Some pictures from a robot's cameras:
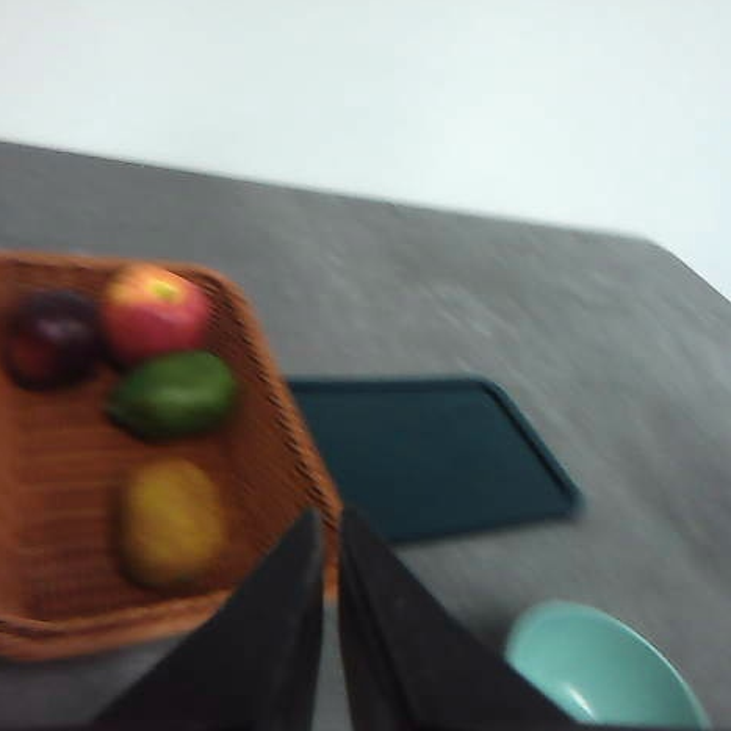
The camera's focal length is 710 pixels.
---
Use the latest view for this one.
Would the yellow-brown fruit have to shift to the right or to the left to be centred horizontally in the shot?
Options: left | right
right
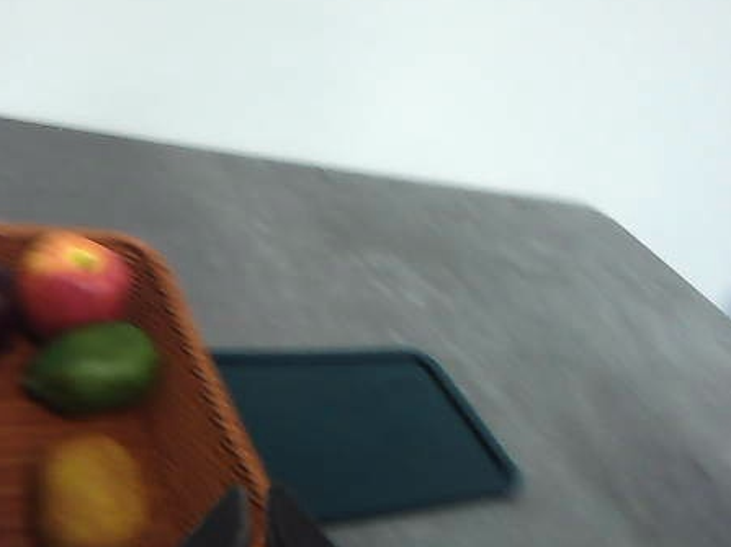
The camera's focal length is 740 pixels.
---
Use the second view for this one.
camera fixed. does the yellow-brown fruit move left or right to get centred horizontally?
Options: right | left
right
